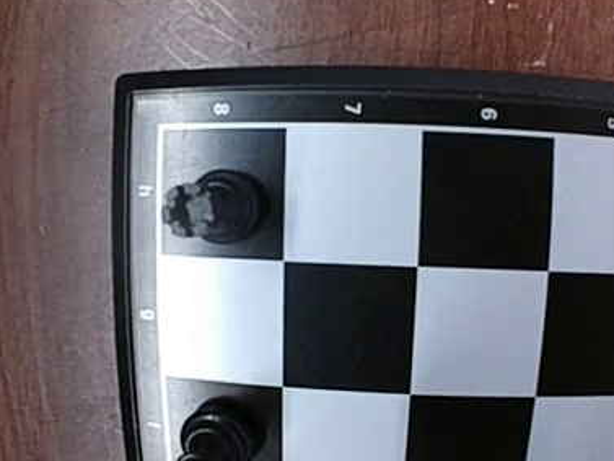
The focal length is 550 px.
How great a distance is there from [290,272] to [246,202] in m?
0.020

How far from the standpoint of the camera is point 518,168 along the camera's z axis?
121 millimetres

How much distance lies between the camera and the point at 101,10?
5.93 inches

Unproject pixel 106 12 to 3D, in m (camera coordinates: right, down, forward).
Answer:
(-0.060, -0.065, 0.150)

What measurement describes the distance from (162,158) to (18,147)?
6.1 centimetres

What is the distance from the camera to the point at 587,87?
11.7 centimetres

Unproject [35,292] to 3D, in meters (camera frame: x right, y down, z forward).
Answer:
(-0.087, 0.019, 0.161)

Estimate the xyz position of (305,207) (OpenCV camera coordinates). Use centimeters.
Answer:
(0.0, -0.5, 12.9)

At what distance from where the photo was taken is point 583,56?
0.428 feet

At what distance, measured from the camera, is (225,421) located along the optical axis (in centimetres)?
13.0

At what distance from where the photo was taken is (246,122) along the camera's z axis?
0.130 meters

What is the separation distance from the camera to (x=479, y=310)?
4.90 inches

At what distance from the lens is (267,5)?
0.468 feet

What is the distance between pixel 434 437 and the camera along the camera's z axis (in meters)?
0.128

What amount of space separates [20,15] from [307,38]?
0.096 meters

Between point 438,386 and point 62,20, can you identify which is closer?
point 438,386

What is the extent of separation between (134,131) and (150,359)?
0.193ft

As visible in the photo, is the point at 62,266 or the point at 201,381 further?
the point at 62,266

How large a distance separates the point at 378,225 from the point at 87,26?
0.106 metres

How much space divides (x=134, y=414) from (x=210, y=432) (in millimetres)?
28
